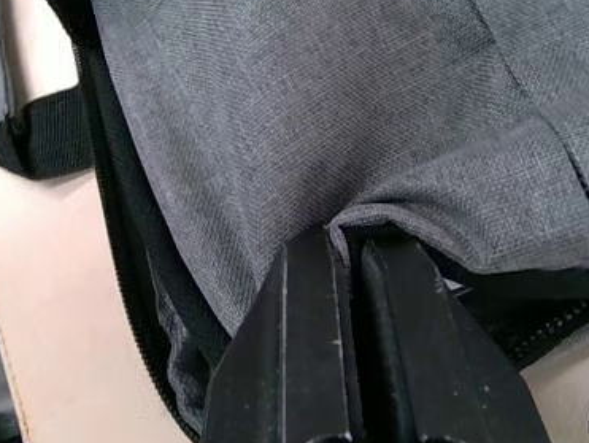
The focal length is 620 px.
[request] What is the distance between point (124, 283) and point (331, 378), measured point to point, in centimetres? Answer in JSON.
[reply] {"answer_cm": 8.6}
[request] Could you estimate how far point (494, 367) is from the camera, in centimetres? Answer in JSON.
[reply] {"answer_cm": 6.7}
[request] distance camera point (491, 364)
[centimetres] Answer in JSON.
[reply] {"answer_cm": 6.7}
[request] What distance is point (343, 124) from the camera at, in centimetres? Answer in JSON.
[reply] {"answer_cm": 9.8}
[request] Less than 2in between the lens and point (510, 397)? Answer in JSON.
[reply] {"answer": false}
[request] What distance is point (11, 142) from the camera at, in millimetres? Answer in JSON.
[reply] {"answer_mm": 215}
